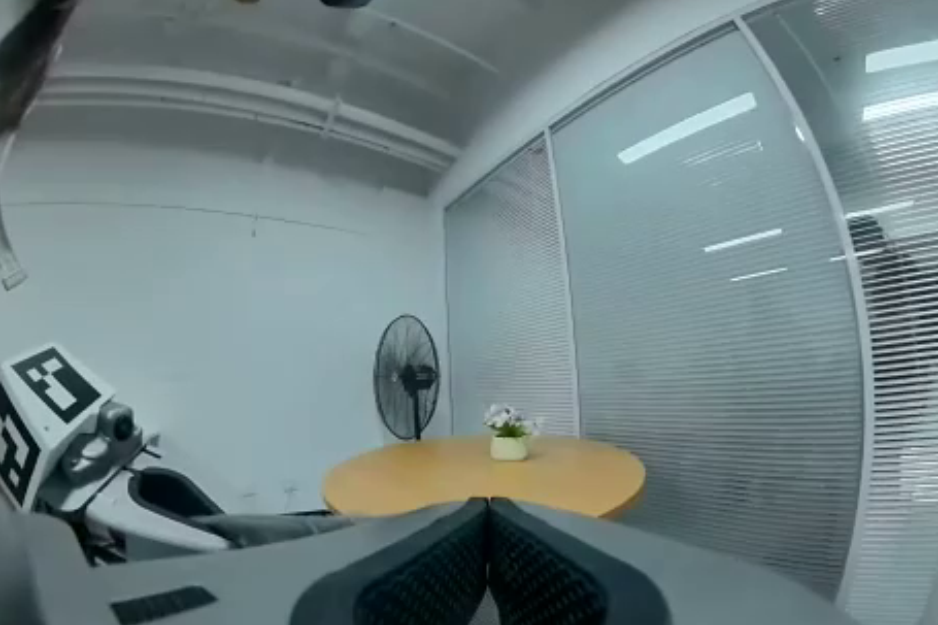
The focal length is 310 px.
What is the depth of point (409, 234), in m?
2.363
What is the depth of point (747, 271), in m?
0.849
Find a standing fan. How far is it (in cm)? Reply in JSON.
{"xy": [409, 374], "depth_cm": 189.9}
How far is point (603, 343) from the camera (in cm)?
129.0
